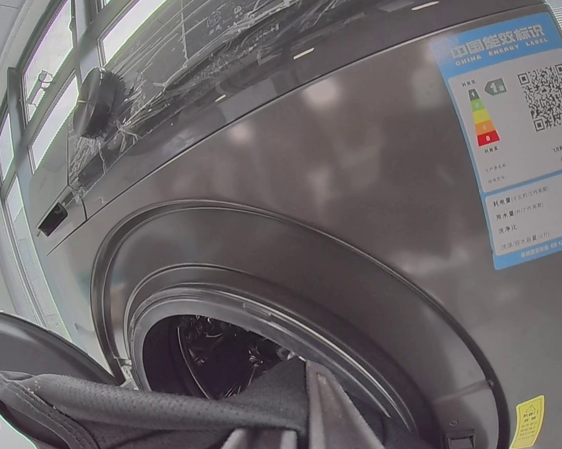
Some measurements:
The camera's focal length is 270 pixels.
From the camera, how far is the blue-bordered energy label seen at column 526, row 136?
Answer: about 8.4 cm
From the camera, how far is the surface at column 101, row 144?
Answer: about 18.9 cm
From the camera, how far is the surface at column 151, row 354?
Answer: about 28.6 cm
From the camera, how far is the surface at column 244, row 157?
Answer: about 14.4 cm
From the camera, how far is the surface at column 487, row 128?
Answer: about 9.1 cm
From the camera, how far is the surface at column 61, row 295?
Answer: about 32.8 cm
